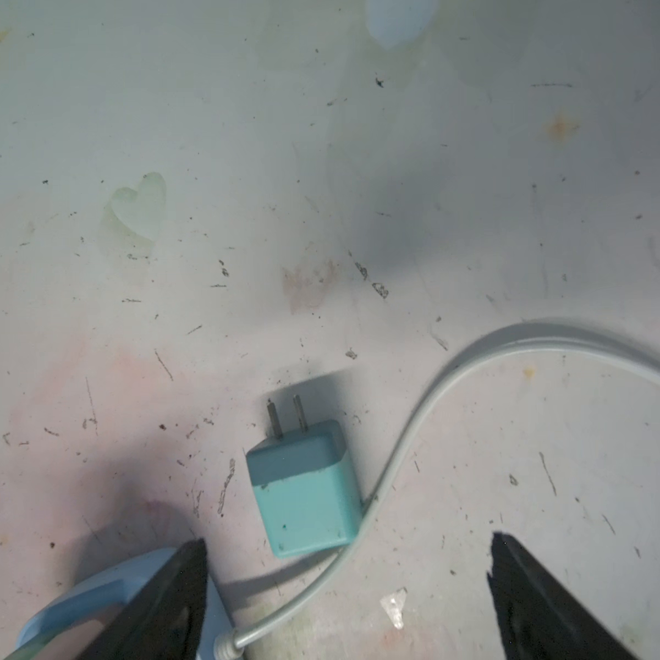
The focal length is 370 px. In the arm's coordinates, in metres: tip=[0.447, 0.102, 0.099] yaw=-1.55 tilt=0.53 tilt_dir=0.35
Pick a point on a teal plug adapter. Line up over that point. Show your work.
Teal plug adapter: at (304, 492)
Going straight down, the gripper lands at: (373, 462)
Error right in the image: about -0.026 m
Error up in the image: about -0.006 m
Image right, in the arm's axes = (cos(yaw), sin(yaw)) = (cos(-1.55), sin(-1.55)) = (0.021, -1.000)
Image up, in the arm's axes = (-sin(yaw), cos(yaw)) = (1.000, 0.021)
Move = error right * image right + error up * image up = -0.026 * (0.021, -1.000) + (-0.006) * (1.000, 0.021) = (-0.007, 0.026) m
New position = tip + move = (0.447, 0.102) + (-0.007, 0.026) = (0.440, 0.128) m
Distance to move = sqrt((-0.007)^2 + 0.026^2) = 0.027 m
Already lined up (within 0.02 m)? 0.027 >= 0.02, so no
